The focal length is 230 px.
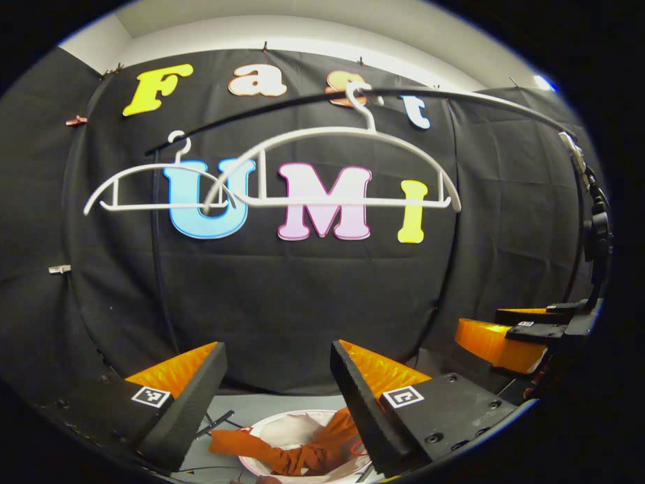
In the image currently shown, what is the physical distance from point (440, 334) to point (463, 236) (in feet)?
2.001

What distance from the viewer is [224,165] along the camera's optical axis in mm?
667

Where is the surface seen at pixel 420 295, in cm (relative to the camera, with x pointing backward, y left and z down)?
(-99.9, -49.6, 29.0)

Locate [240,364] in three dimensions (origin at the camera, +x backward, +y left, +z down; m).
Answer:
(-0.778, 0.325, 0.609)

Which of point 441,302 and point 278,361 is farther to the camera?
point 441,302

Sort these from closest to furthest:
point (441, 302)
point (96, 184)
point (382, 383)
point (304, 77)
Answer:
point (382, 383)
point (96, 184)
point (304, 77)
point (441, 302)

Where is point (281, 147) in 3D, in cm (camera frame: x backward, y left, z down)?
(-70.3, 12.9, -37.8)

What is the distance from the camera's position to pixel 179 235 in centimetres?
62.8

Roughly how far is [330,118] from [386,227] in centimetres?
53.1

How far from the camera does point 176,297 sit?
2.145 ft

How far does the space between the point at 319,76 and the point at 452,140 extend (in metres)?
0.764

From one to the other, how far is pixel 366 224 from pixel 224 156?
0.585 metres

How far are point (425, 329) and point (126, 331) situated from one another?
59.25 inches

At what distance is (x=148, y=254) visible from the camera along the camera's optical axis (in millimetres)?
608

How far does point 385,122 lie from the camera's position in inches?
32.20

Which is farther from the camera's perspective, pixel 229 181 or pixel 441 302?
pixel 441 302

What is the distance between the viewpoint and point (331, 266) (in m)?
0.806

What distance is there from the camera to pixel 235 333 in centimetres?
74.3

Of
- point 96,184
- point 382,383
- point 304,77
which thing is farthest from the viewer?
point 304,77

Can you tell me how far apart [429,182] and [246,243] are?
2.772 feet

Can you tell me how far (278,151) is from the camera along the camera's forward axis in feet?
2.305

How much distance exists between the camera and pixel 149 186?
581mm

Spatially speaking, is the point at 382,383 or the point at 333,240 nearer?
the point at 382,383
